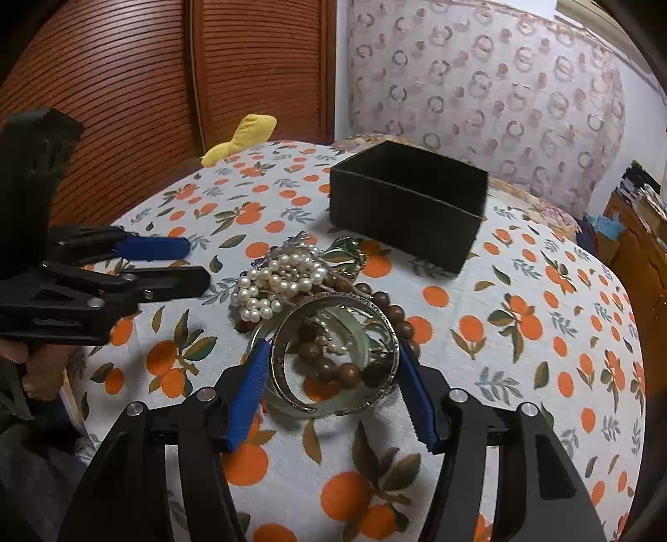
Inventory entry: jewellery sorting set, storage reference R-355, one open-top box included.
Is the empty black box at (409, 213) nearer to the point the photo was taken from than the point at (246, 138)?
Yes
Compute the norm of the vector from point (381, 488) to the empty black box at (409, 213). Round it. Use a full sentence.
The direct distance between point (381, 488) and the empty black box at (409, 213) works out to 7 inches.
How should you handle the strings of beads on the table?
Lift gently, without pulling or tangling them.
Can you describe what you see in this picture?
A gripper with blue pads holds a silver-coloured bangle over a pile of beaded jewellery, with an open black box nearby on a table covered in a fruit-patterned cloth.
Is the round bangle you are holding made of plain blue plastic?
No, the bangle is silver-coloured with a textured rim.
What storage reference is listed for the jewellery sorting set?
The storage reference is R-355.
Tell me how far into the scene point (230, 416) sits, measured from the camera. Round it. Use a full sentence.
The z-distance from the camera to point (230, 416) is 3 inches.
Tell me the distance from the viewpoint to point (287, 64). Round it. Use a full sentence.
The distance between the lens and point (287, 64) is 31 inches.
